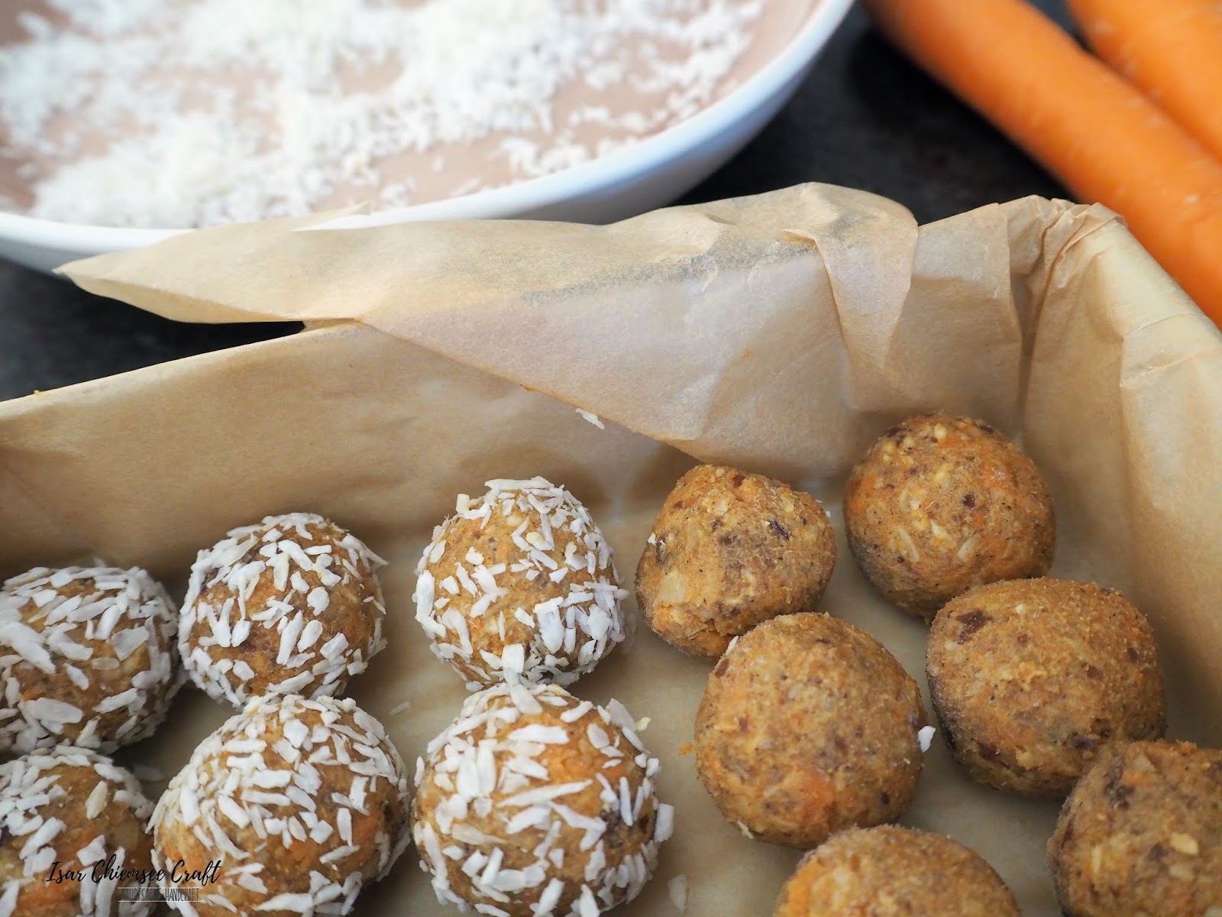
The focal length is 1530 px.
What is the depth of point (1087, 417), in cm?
23.5
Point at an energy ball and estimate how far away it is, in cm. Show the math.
Position in the image: (1042, 680)
Edges: (932, 695), (1158, 668)
Span in pixels = √((1158 − 932)² + (695 − 668)²) = 228 px
Actual span ≈ 3.1 cm
Depth = focal length × actual span / span in pixels = 1530 × 3.1 / 228 = 20.8 cm
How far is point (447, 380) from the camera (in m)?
0.235
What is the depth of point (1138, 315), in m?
0.219
